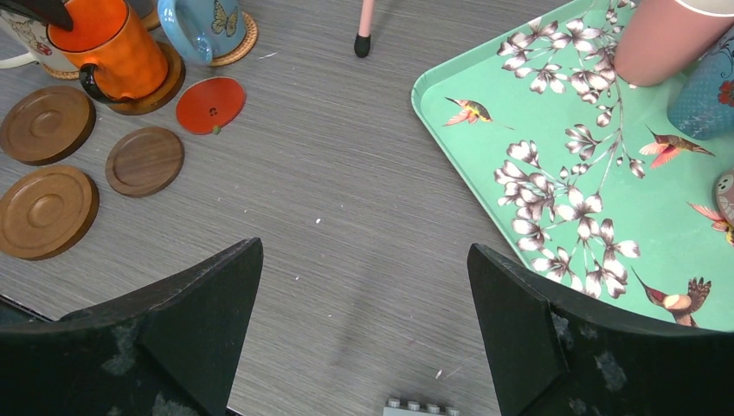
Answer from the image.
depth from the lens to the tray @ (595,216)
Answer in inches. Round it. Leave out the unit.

14

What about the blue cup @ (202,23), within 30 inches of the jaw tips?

Yep.

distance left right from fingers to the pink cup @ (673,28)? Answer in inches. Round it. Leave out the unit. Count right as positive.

+11

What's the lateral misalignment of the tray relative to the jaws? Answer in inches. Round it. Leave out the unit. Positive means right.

+9

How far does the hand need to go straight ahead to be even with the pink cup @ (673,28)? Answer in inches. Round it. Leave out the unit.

11

